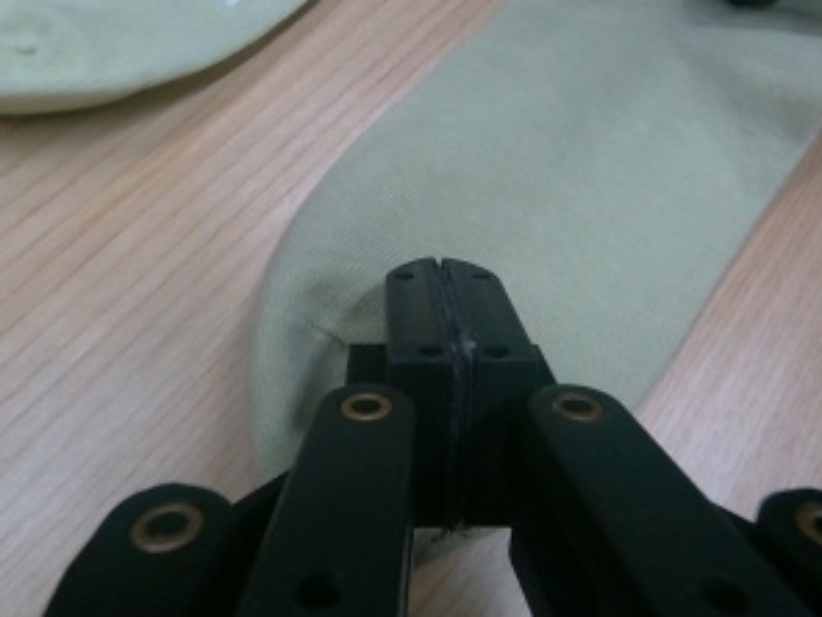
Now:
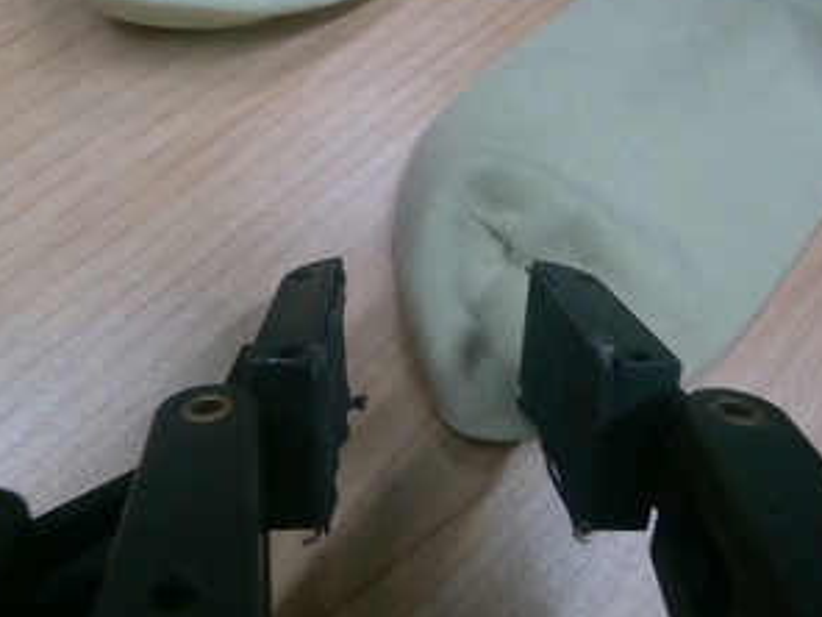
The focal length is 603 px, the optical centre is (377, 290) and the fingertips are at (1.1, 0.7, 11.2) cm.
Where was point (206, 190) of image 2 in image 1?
[85, 280]
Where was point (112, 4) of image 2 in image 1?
out of view
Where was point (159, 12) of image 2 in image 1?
[16, 102]
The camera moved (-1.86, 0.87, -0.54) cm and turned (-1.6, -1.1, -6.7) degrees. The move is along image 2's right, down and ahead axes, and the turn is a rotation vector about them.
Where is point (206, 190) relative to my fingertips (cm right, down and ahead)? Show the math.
Match in image 1: (85, 280)
Lens distortion: small
Without the rotation = (85, 280) rotated by (1.6, 1.1, 6.7) degrees = (103, 230)
Disparity in x = 103 - 206 = -103 px
Pixels from centre = 103 - 377 = -274 px
Depth = (focal length × move right - pixels from centre × move ahead) / disparity = (603 × (-1.86) - (-274) × (-0.54)) / (-103) = (-1121.58 - 147.96) / (-103) = -1269.54 / (-103) = 12.3 cm
Right of the camera = (x - centre x) × depth / focal length = (206 - 377) × 12.3 / 603 = -3.5 cm
Down from the camera = (y - centre y) × depth / focal length = (190 - 290) × 12.3 / 603 = -2.0 cm
Offset = (right, down, depth) - fingertips = (-3.5, -2.0, 12.3) - (1.1, 0.7, 11.2) = (-4.6, -2.7, 1.1) cm
If I closed now, would that point be between the fingertips? no
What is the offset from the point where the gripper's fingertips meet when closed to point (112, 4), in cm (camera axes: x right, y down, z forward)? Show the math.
Match in image 1: out of view, so can't triangulate
Depth ≈ 12.6 cm
Right of the camera = (x - centre x) × depth / focal length = (112 - 377) × 12.6 / 603 = -5.5 cm
Down from the camera = (y - centre y) × depth / focal length = (4 - 290) × 12.6 / 603 = -6.0 cm
Offset = (right, down, depth) - fingertips = (-5.5, -6.0, 12.6) - (1.1, 0.7, 11.2) = (-6.6, -6.7, 1.4) cm
If I closed now, would that point be between the fingertips? no
